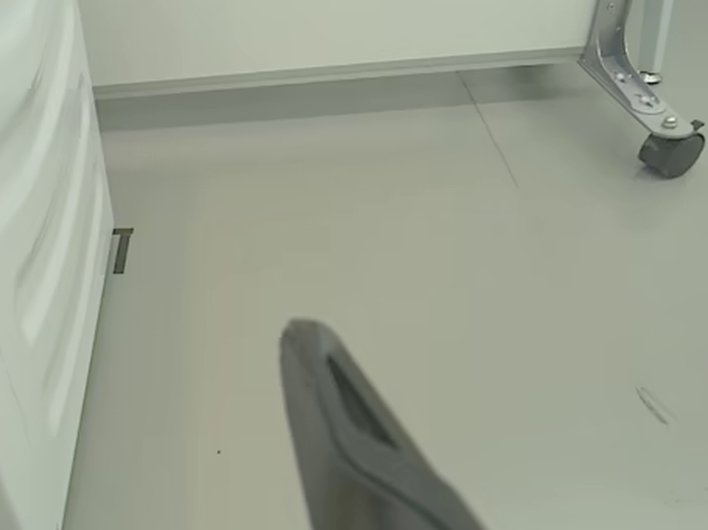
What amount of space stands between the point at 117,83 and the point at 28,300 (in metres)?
0.532

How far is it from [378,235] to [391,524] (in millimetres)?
765

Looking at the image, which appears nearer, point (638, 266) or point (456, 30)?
point (638, 266)

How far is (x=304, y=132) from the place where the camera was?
100.4 cm

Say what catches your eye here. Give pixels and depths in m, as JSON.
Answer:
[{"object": "floor", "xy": [693, 389], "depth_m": 0.713}]

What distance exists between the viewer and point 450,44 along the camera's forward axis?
0.998 meters

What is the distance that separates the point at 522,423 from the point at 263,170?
0.426m

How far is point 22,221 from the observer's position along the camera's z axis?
1.468ft

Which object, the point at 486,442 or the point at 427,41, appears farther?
the point at 427,41

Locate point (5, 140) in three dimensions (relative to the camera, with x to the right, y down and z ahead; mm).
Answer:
(-199, -73, 419)

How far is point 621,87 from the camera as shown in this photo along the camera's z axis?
0.983 meters

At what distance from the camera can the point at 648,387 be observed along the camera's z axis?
2.337 ft

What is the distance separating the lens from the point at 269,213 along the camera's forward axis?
34.37 inches

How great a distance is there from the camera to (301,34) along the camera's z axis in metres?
0.941

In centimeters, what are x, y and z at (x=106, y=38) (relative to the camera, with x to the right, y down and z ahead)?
(-28.7, -27.1, 88.1)

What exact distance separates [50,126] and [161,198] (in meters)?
0.354

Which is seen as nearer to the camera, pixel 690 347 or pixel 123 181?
pixel 690 347

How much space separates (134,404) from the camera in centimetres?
65.0
